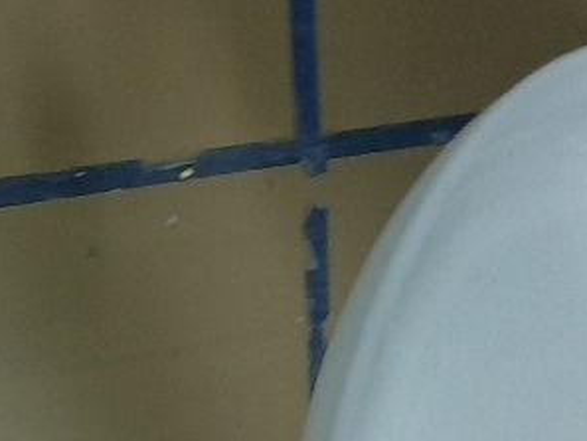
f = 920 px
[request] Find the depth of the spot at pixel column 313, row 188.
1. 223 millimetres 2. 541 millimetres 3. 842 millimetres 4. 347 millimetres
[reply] 4.
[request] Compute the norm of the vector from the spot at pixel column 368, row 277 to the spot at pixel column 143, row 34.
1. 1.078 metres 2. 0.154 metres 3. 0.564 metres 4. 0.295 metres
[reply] 2.
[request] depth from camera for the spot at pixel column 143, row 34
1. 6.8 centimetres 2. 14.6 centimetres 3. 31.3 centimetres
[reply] 3.
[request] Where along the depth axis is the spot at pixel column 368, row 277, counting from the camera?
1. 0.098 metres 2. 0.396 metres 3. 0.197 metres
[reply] 3.
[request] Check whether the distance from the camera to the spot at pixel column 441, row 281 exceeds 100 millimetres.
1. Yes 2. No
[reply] 1.
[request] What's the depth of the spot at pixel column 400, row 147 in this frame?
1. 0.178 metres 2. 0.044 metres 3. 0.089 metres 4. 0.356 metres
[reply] 4.
